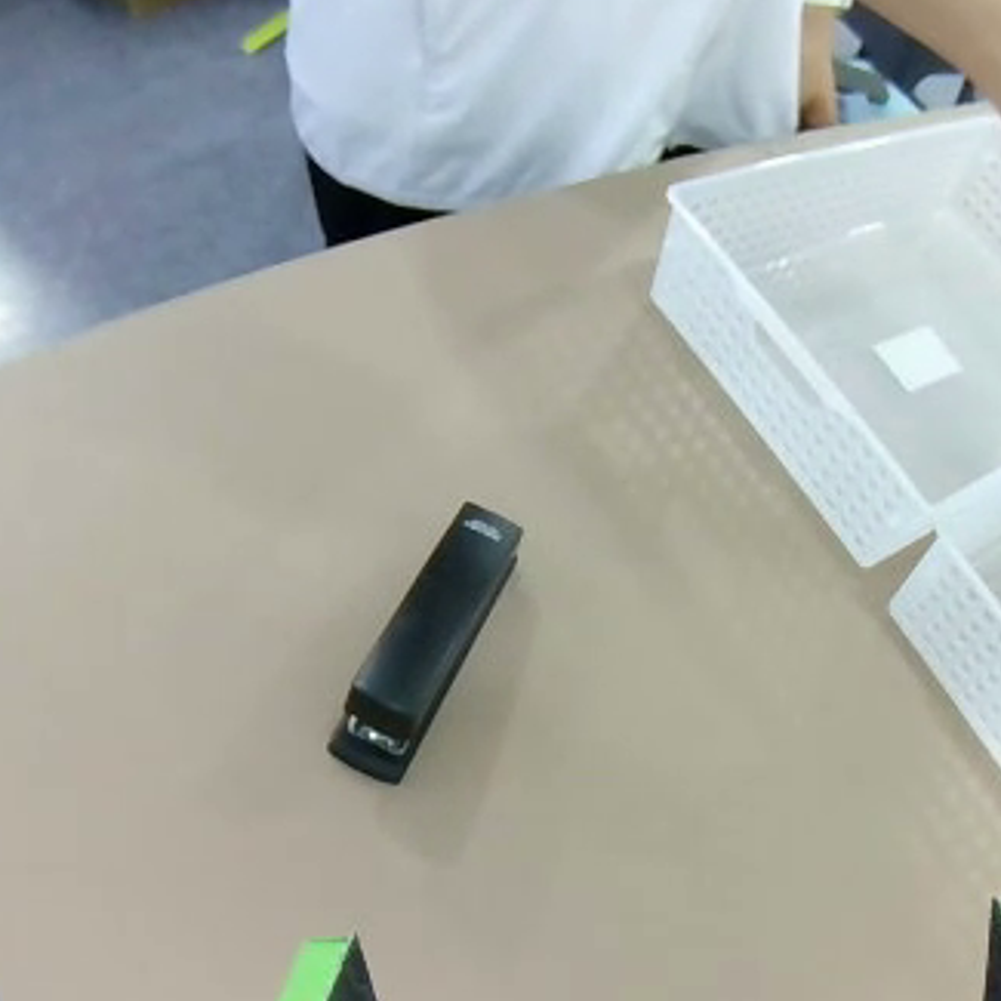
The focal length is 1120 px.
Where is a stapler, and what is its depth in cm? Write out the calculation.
Position in the image: (432, 642)
Endpoints: (356, 772), (492, 512)
Apparent size = √((492 − 356)² + (772 − 512)²) = 293 px
Physical size ≈ 12.0 cm
Depth = focal length × physical size ÷ apparent size = 1120 × 12.0 ÷ 293 = 45.9 cm
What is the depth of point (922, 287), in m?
0.655
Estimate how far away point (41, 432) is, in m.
0.473
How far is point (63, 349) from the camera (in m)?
0.493
